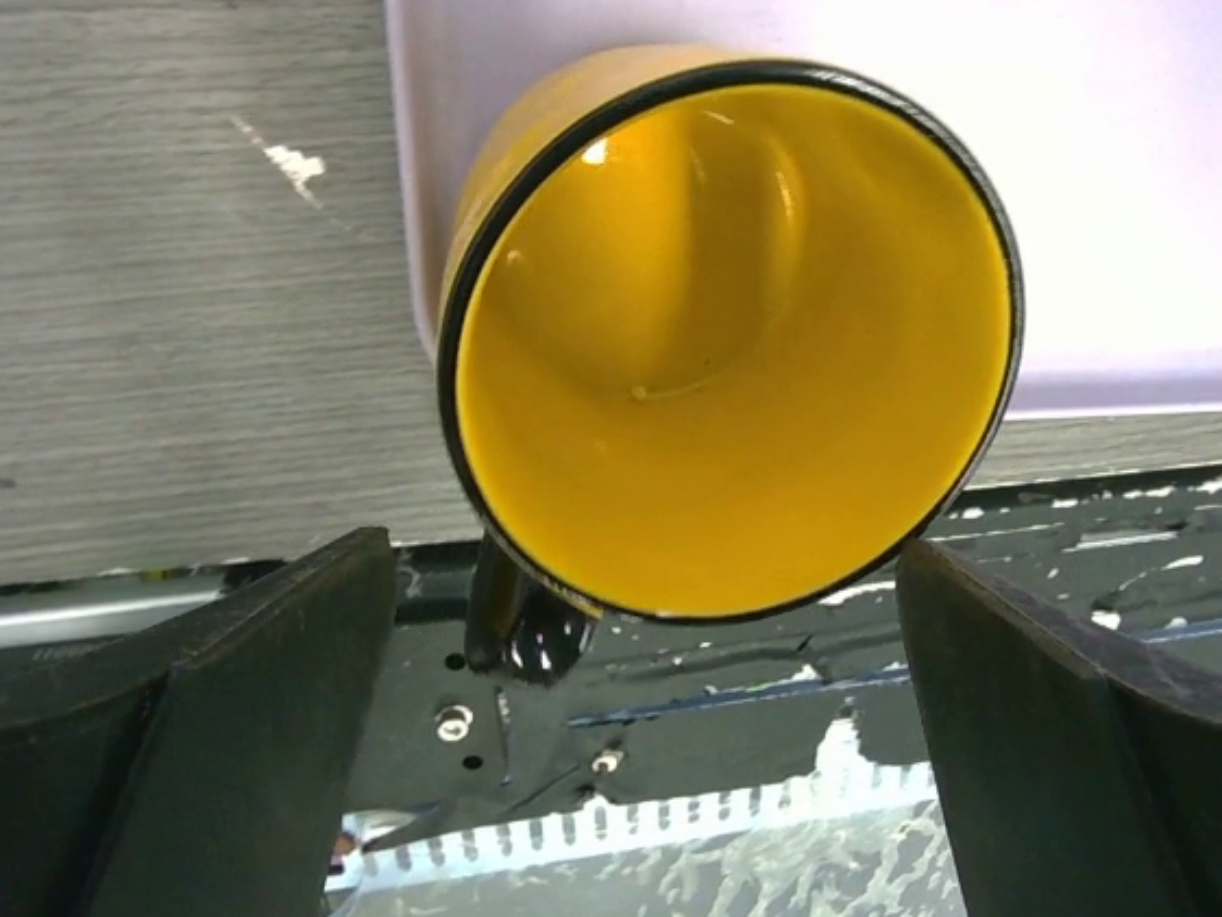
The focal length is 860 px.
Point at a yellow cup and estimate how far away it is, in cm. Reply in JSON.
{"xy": [730, 329], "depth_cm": 20.3}
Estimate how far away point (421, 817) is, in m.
0.272
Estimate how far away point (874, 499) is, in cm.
14.7
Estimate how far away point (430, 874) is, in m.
0.287
